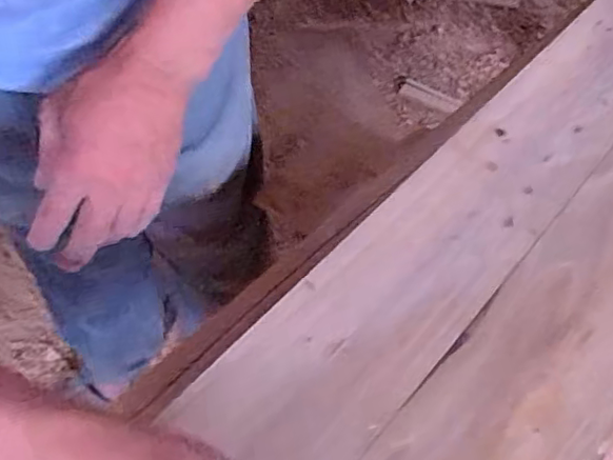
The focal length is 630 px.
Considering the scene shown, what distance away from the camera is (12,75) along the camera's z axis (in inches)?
19.38

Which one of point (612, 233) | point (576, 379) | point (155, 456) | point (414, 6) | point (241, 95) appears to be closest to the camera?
point (155, 456)

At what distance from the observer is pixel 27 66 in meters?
0.49

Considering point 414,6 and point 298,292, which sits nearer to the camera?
point 298,292

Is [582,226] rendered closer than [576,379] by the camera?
No

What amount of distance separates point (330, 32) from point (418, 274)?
1.27 m

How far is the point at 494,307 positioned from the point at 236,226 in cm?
33.5

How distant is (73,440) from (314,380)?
203 millimetres

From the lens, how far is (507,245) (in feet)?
1.63

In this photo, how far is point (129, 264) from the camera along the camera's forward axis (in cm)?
108.0

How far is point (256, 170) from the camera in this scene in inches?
28.59

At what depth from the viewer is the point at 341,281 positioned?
0.50m

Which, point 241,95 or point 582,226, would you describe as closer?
point 582,226

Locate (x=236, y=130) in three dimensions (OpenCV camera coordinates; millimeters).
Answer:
(-66, -103, 639)

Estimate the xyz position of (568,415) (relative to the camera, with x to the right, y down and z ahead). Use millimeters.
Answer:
(175, 121, 419)

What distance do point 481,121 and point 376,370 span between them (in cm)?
25.8

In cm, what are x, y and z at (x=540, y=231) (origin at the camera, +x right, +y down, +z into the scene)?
(19.4, 0.1, 50.0)

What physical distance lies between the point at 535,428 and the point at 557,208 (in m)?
0.18

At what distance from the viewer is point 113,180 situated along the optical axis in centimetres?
45.7

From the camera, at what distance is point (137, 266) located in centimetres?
108.6

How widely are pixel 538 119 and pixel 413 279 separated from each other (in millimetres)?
213

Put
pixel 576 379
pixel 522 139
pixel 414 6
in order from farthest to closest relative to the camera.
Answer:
pixel 414 6 → pixel 522 139 → pixel 576 379

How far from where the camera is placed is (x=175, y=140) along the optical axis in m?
0.49
